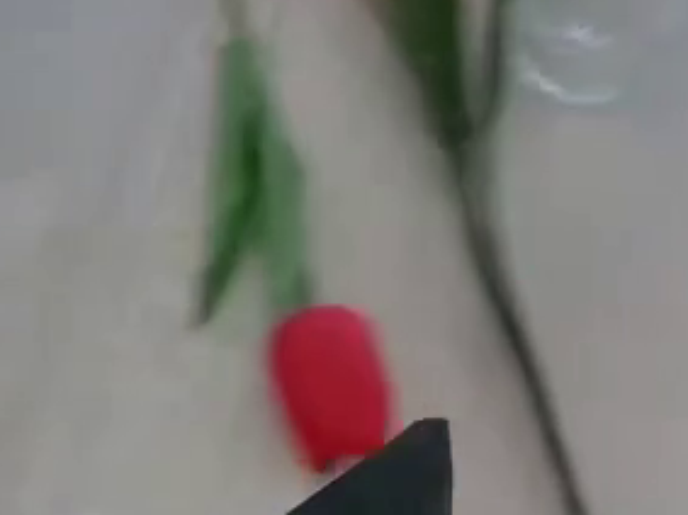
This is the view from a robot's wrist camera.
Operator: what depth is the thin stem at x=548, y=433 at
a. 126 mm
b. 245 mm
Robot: b
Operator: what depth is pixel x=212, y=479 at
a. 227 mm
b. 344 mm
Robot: a
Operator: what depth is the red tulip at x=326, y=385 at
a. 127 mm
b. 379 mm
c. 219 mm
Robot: c
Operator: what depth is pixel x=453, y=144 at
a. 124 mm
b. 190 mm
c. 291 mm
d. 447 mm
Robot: c
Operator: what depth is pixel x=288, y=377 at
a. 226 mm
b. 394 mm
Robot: a
